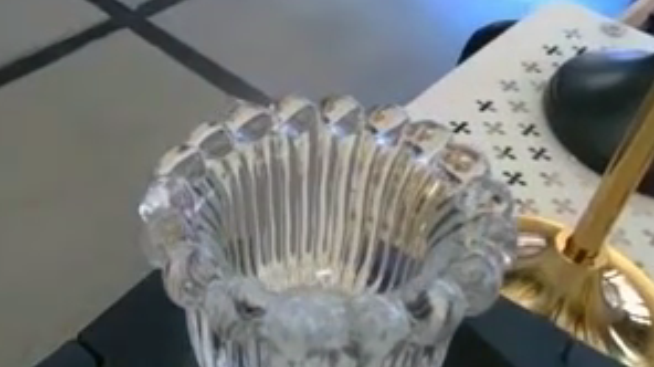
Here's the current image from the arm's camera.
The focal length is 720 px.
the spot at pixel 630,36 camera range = 0.296 m
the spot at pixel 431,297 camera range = 0.077 m
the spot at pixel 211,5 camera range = 2.416 m
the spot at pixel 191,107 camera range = 2.010 m
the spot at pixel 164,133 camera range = 1.919 m
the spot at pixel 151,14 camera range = 2.334 m
